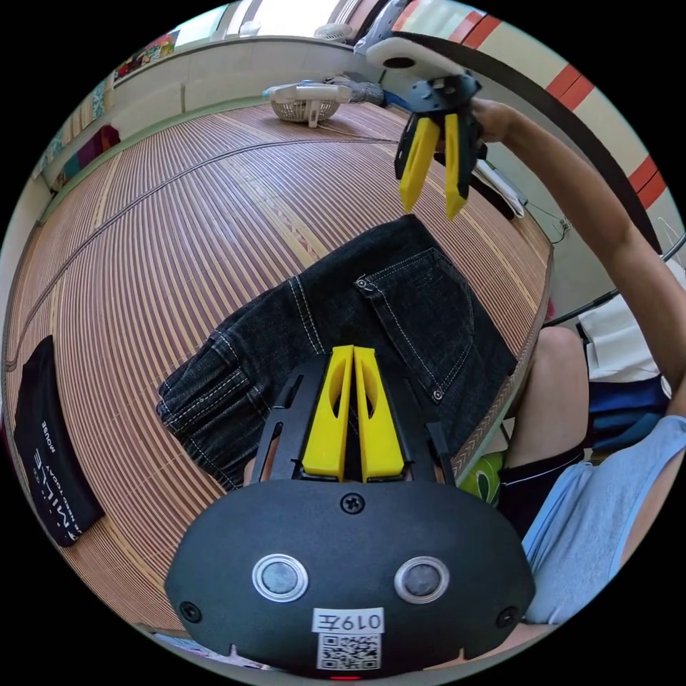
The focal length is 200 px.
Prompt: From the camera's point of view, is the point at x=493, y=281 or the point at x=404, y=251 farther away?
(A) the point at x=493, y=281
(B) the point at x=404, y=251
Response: A

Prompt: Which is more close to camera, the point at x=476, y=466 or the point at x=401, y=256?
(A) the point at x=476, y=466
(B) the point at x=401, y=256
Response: B

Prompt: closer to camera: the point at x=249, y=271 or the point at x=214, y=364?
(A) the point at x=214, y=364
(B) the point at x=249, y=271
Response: A

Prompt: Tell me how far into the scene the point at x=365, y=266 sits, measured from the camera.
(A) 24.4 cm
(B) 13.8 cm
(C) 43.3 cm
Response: A

